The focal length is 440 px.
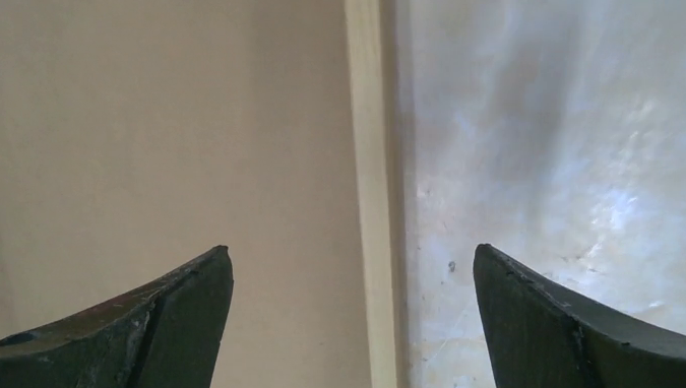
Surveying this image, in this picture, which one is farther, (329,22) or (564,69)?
(329,22)

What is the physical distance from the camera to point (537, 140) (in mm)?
188

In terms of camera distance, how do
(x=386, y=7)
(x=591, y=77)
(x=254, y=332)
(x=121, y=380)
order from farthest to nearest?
1. (x=254, y=332)
2. (x=386, y=7)
3. (x=591, y=77)
4. (x=121, y=380)

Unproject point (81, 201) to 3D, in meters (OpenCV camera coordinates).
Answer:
(-0.181, 0.005, 0.312)

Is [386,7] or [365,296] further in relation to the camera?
[365,296]

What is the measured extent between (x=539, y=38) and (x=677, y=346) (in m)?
0.143

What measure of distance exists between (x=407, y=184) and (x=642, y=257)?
0.361 feet

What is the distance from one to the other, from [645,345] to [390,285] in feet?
0.571

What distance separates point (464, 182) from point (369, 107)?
58mm

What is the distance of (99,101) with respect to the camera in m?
0.275

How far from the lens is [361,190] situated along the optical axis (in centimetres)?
22.6

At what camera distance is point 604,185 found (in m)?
0.183

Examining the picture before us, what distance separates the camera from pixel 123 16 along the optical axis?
24.8cm

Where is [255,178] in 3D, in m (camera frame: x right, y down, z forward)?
(-0.048, -0.009, 0.248)

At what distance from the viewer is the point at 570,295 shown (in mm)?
98

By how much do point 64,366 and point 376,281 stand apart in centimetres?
18.5

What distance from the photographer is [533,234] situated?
20.2 centimetres

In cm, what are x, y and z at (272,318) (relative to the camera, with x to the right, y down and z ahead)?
(-4.4, 7.8, 27.7)

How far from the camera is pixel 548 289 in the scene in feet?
0.327

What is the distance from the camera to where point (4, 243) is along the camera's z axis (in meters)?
0.367

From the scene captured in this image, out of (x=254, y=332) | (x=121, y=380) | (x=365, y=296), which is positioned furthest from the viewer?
(x=254, y=332)

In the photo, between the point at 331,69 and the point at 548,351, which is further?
the point at 331,69

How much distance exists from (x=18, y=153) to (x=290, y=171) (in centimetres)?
22.1
